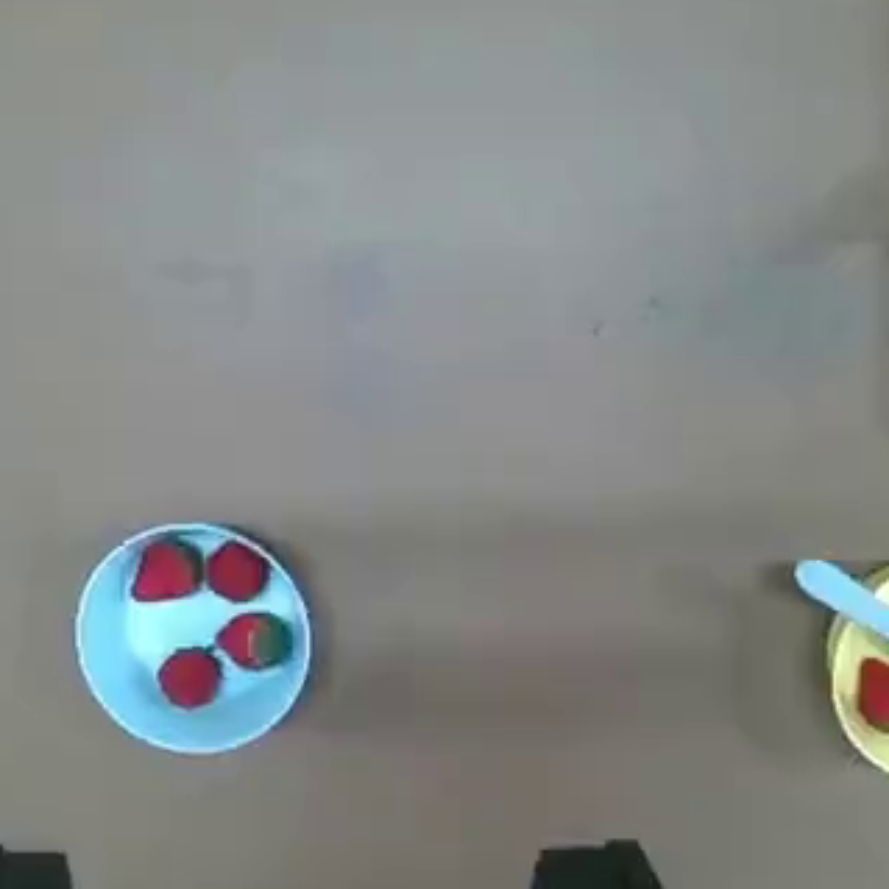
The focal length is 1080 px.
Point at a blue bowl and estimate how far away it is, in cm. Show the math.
Position in the image: (126, 639)
Edge pixels: (76, 639), (310, 639)
Size in pixels = 310 − 76 = 234 px
True size ≈ 12.1 cm
Depth = focal length × true size / size in pixels = 1080 × 12.1 / 234 = 55.8 cm
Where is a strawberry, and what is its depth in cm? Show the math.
Position in the image: (254, 639)
Edge pixels: (218, 640), (291, 640)
Size in pixels = 291 − 218 = 73 px
True size ≈ 3.7 cm
Depth = focal length × true size / size in pixels = 1080 × 3.7 / 73 = 54.7 cm
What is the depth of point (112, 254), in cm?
56.2
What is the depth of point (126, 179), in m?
0.556
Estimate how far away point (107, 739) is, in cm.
60.6
